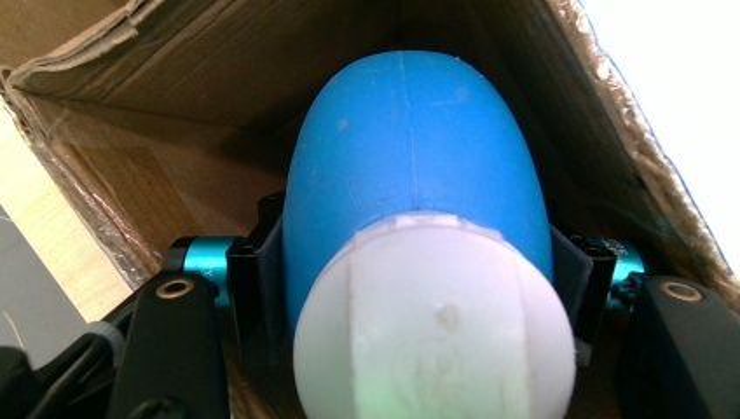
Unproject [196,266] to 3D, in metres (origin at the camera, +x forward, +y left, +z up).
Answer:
(0.080, 0.037, -0.012)

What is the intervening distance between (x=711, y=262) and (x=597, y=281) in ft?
0.062

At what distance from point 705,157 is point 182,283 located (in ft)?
0.900

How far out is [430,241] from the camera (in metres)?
0.063

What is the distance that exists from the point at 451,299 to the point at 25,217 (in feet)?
1.087

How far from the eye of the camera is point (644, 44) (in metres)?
0.214

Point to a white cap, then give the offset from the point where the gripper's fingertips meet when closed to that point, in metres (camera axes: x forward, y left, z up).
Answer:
[433, 318], offset (-0.058, 0.000, -0.009)

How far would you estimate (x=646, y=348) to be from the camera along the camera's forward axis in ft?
0.218

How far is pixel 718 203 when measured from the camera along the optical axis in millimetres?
218

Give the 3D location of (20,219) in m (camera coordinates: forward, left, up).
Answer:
(0.267, 0.249, -0.007)

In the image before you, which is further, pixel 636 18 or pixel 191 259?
pixel 636 18

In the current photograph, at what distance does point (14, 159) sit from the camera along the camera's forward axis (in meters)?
0.262

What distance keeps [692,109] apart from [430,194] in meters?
0.228

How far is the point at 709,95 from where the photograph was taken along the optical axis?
0.213 metres

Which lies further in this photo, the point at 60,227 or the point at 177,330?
the point at 60,227

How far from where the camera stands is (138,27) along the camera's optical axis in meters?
0.076

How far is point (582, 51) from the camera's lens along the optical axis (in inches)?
2.80

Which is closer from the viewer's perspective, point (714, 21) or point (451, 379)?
point (451, 379)

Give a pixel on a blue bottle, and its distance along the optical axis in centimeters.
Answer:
(419, 166), 7.8 centimeters
